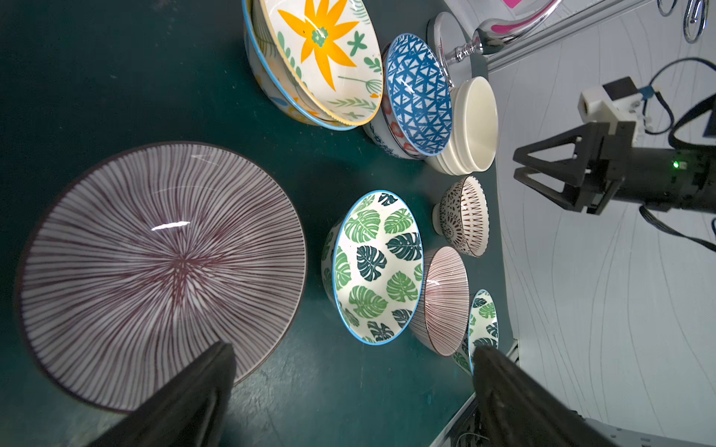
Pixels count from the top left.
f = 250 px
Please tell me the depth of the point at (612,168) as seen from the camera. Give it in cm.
24.9 centimeters

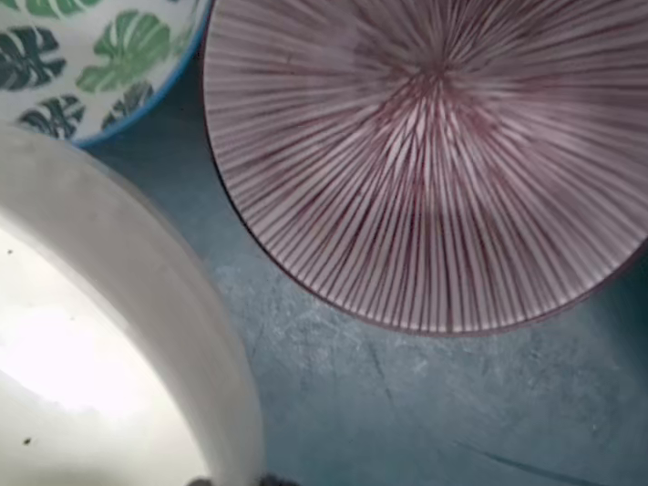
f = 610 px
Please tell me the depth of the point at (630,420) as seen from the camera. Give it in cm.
22.8 centimeters

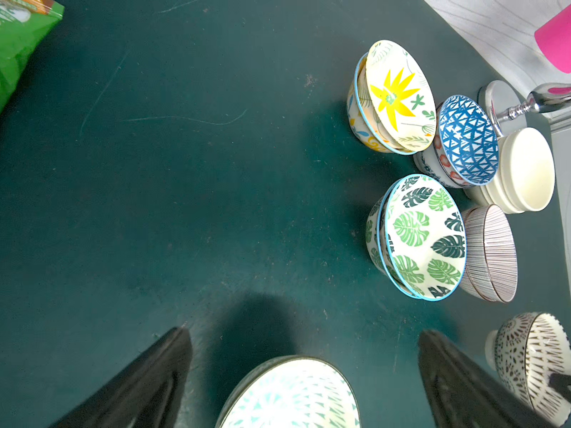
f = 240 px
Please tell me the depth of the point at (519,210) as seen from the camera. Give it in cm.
32.2 centimeters

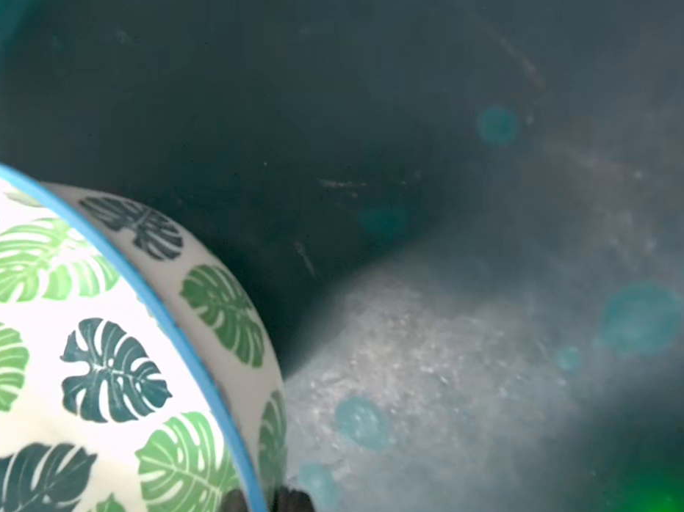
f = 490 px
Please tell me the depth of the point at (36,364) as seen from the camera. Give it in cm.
13.8 centimeters

